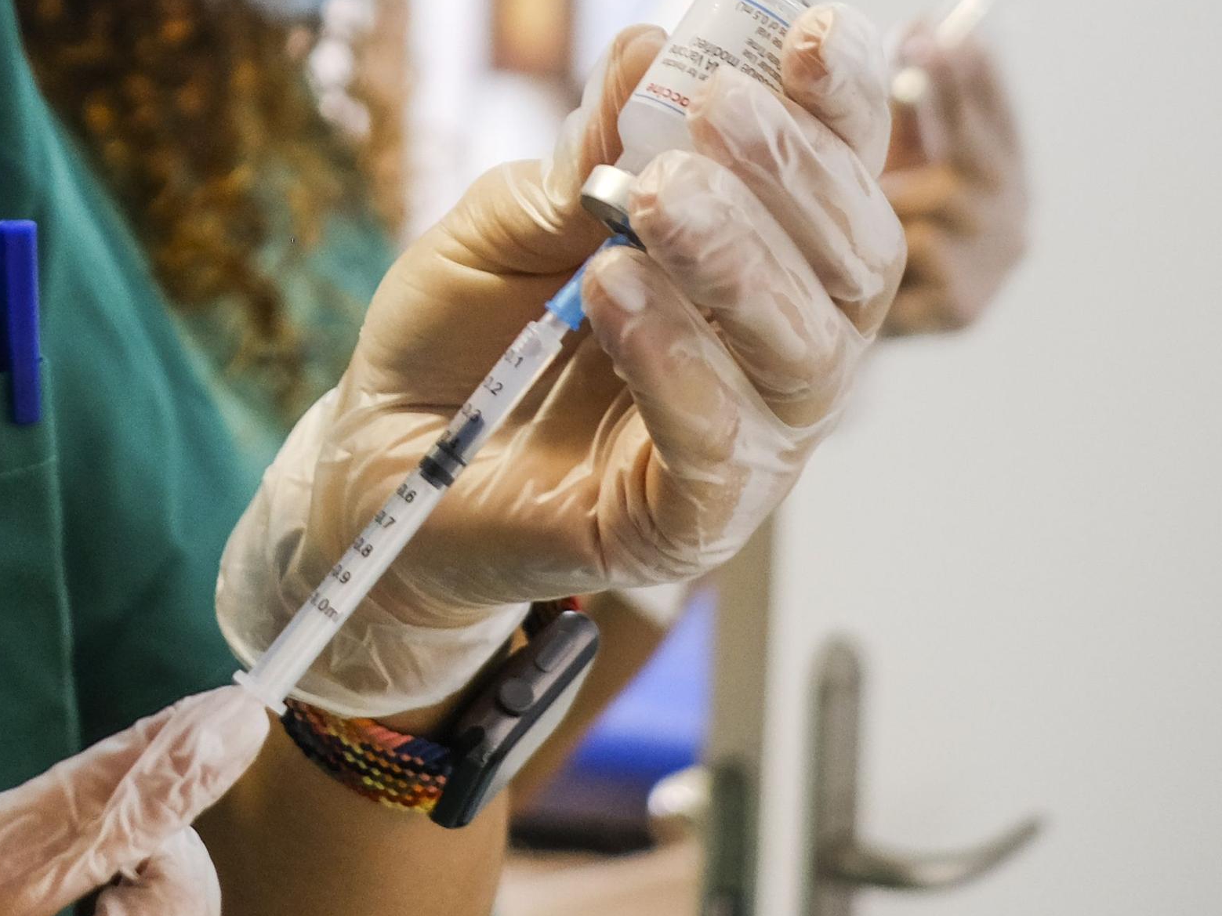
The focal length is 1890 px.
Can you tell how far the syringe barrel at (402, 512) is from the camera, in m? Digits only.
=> 0.349
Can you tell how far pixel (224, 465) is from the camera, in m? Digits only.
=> 0.435
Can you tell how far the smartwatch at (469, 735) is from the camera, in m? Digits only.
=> 0.377
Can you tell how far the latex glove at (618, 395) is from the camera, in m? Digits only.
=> 0.369
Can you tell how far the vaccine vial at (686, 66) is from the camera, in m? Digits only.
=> 0.320
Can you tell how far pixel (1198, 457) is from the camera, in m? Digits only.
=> 0.514
